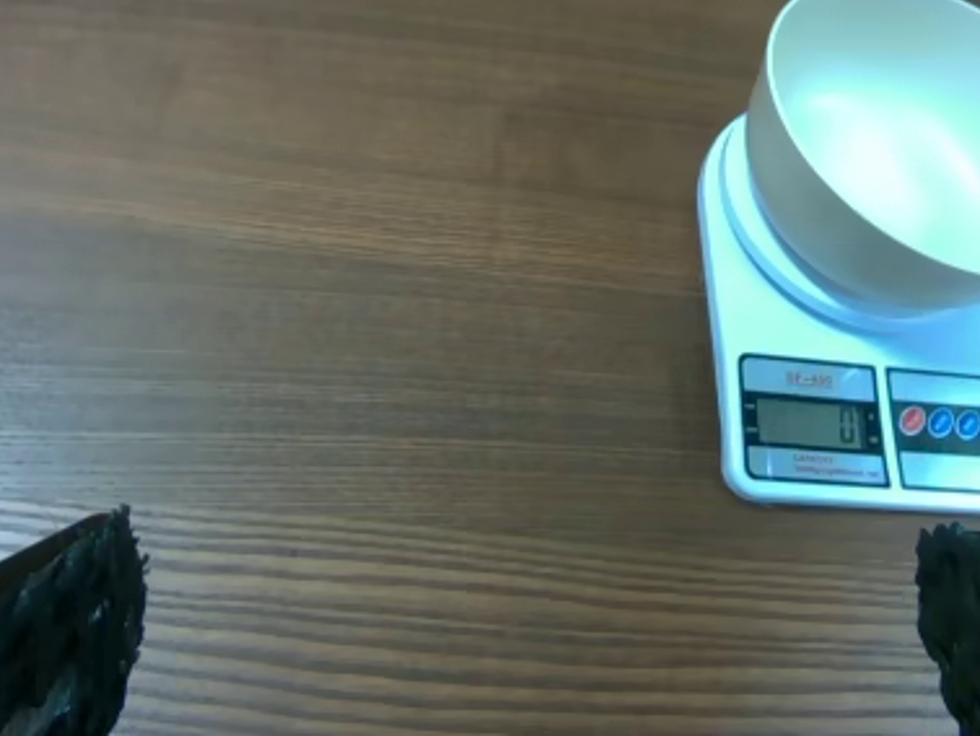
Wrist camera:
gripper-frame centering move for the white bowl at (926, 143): right: 194 millimetres / down: 59 millimetres
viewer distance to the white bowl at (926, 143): 432 millimetres
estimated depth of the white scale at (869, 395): 378 millimetres
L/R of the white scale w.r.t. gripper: right
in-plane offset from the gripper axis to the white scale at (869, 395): right: 144 millimetres / down: 144 millimetres
